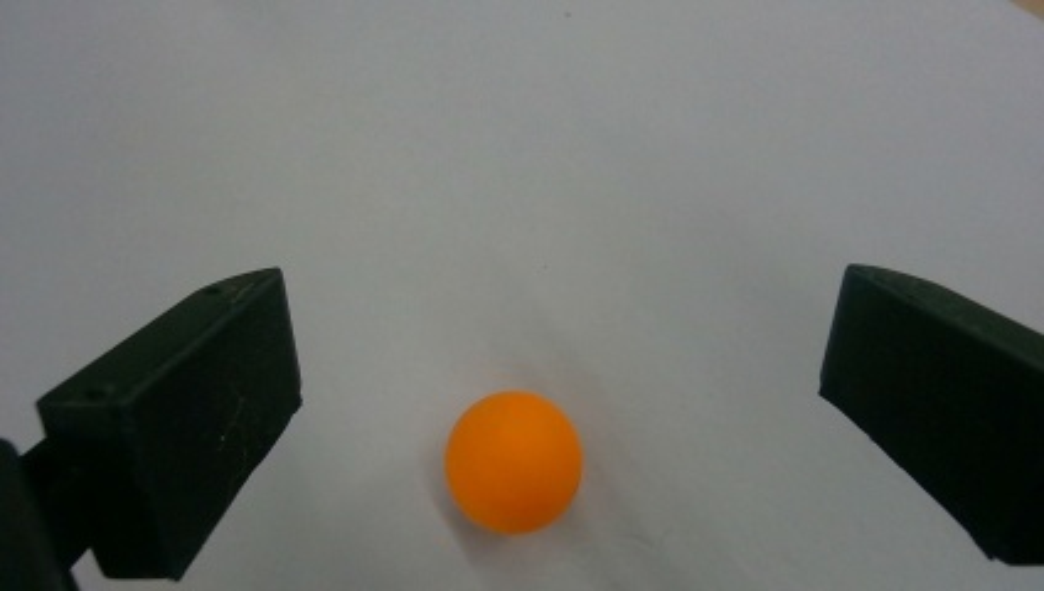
Operator: Quick one: is the ball at 513,461 under 2 inches wide?
Robot: yes
Operator: Where along the depth axis is the ball at 513,461, counting from the camera? Round it.
Robot: 6 inches
